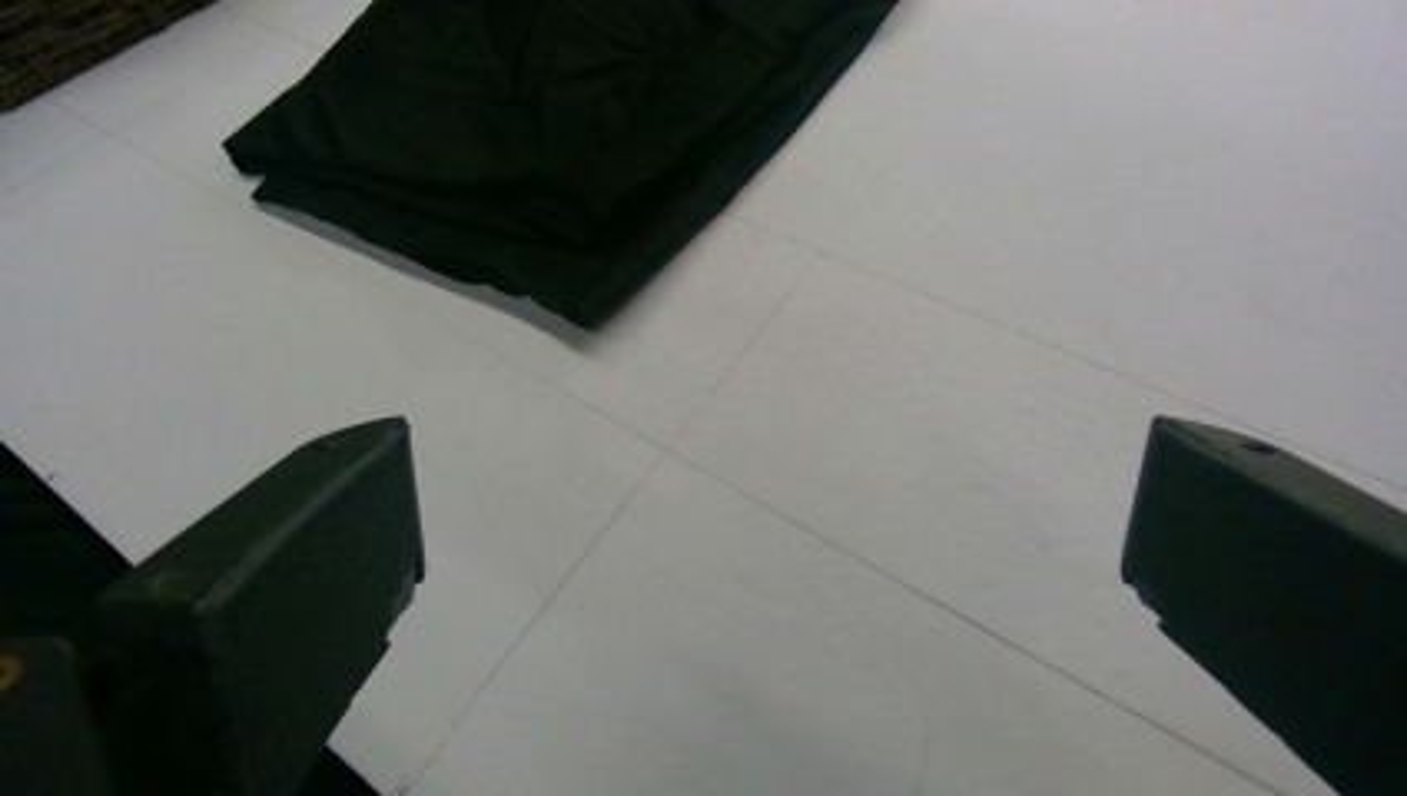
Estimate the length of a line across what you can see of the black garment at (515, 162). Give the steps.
True size ≈ 21.5 cm
Edges: (233, 162), (764, 162)
Size in pixels = 764 - 233 = 531 px
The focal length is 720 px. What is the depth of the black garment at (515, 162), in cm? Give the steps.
Depth = focal length · true size / size in pixels = 720 · 21.5 / 531 = 29.2 cm
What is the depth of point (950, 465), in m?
0.203
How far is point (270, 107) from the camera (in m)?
0.299
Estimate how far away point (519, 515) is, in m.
0.202
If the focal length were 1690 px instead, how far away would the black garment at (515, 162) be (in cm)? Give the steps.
Depth = focal length · true size / size in pixels = 1690 · 21.5 / 531 = 68.4 cm
